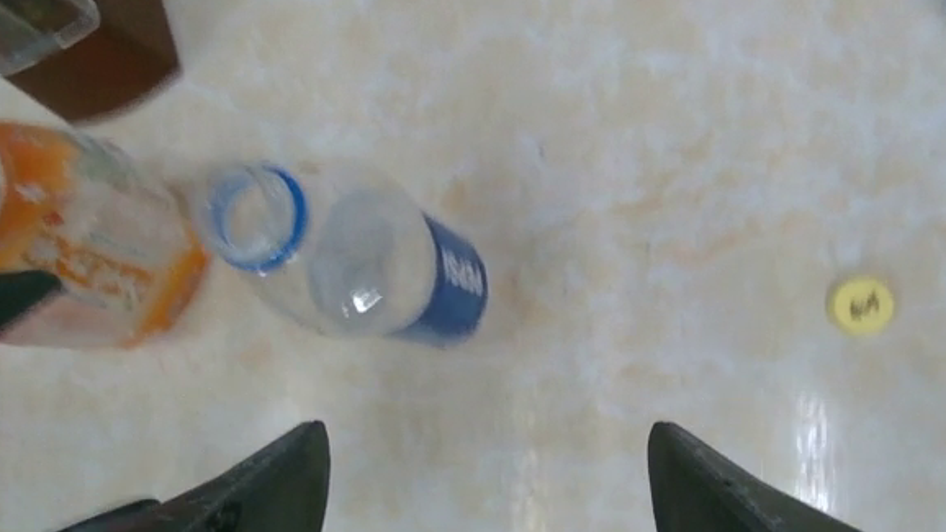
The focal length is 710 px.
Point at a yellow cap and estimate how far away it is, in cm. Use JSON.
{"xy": [860, 298], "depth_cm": 36.3}
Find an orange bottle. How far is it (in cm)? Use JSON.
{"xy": [17, 195], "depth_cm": 32.3}
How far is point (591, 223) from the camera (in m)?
0.407
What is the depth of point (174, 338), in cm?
45.6
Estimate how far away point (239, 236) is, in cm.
20.2
